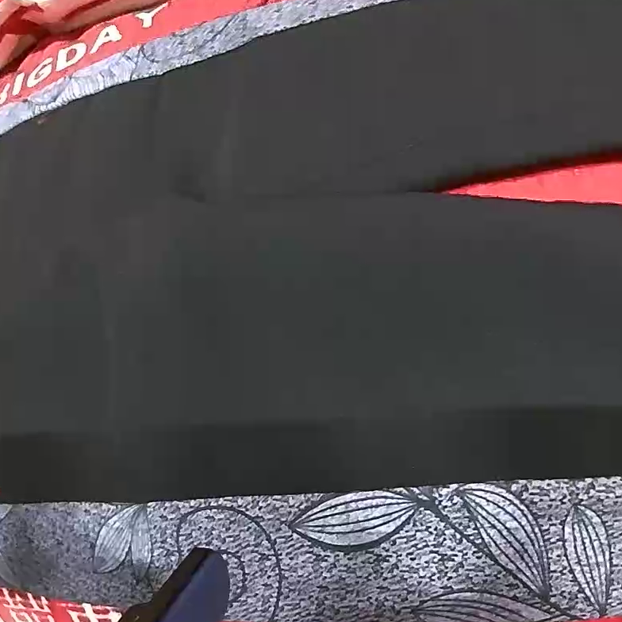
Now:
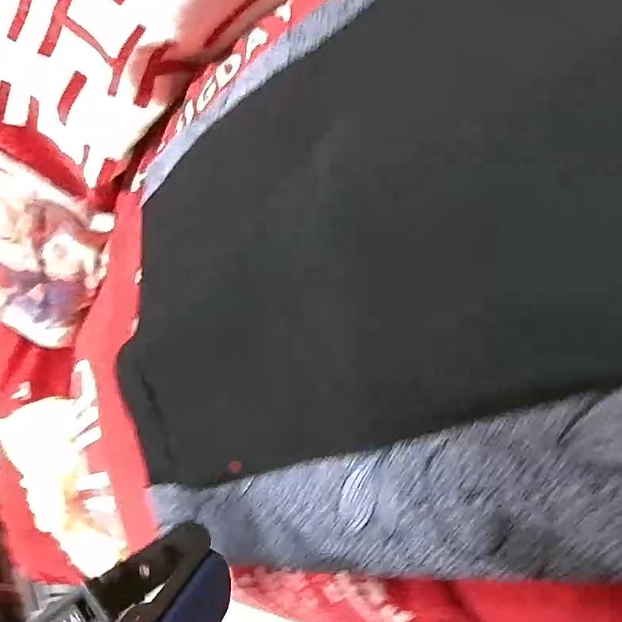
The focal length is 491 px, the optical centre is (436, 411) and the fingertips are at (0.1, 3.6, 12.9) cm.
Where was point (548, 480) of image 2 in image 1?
[282, 549]
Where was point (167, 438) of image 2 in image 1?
out of view
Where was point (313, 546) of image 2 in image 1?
[67, 578]
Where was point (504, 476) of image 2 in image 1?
[245, 541]
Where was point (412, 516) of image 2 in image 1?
[162, 563]
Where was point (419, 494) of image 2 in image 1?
[170, 546]
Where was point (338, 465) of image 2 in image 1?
[97, 510]
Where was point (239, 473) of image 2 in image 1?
out of view
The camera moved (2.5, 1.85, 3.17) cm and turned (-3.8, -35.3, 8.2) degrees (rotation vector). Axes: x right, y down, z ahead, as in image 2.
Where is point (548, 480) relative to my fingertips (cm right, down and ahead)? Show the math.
Same point in image 1: (282, 549)
Lens distortion: too large to triangulate
Depth by eye ≈ 13.4 cm
Right of the camera = (x - centre x) · depth / focal length = (548 - 436) · 13.4 / 491 = 3.1 cm
Down from the camera = (y - centre y) · depth / focal length = (480 - 411) · 13.4 / 491 = 1.9 cm
From the fingertips = (right, down, depth) - fingertips = (3.1, 1.9, 13.4) - (0.1, 3.6, 12.9) = (3.0, -1.7, 0.5) cm
Is that point where the fingertips would close? maybe
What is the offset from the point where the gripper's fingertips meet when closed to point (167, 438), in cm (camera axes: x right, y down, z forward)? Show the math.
Same point in image 1: out of view, so can't triangulate
Depth by eye ≈ 26.3 cm
Right of the camera ≈ -16.1 cm
Down from the camera ≈ 1.6 cm
From the fingertips = (right, down, depth) - fingertips = (-16.1, 1.6, 26.3) - (0.1, 3.6, 12.9) = (-16.2, -2.0, 13.4) cm
Is that point where the fingertips would close? no
